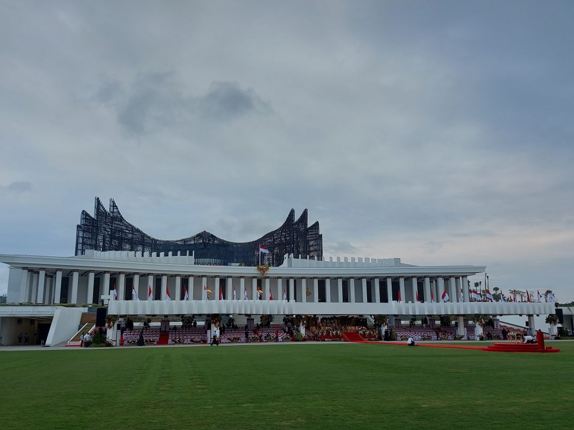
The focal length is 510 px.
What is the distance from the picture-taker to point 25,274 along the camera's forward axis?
6640 centimetres

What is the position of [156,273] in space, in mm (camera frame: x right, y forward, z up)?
(-19256, 74669, -8649)

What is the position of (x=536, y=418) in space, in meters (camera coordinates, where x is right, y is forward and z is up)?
(4.20, 8.61, -3.44)

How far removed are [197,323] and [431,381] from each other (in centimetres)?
5759

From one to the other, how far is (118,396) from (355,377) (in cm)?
703

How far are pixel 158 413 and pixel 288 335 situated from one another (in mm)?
47094

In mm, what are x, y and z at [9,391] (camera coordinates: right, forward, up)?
(-7277, 13169, -4621)

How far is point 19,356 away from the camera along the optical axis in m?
29.1

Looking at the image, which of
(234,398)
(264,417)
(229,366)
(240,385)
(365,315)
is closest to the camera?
(264,417)

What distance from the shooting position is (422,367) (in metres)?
18.3

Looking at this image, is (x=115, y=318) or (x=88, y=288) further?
(x=88, y=288)

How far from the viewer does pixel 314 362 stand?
873 inches

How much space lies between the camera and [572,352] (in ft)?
87.1

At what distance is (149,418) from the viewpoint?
29.9ft

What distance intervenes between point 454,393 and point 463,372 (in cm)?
507

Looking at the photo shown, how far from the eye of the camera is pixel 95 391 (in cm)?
1301

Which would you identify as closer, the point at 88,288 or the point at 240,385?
the point at 240,385

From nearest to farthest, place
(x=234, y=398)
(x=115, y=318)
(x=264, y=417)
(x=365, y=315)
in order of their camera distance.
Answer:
(x=264, y=417)
(x=234, y=398)
(x=115, y=318)
(x=365, y=315)

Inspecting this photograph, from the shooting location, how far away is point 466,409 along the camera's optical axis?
31.2ft

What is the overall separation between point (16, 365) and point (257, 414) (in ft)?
57.4

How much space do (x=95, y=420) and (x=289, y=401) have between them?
12.9ft

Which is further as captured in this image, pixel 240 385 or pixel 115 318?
pixel 115 318

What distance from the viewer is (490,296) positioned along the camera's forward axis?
6034 centimetres
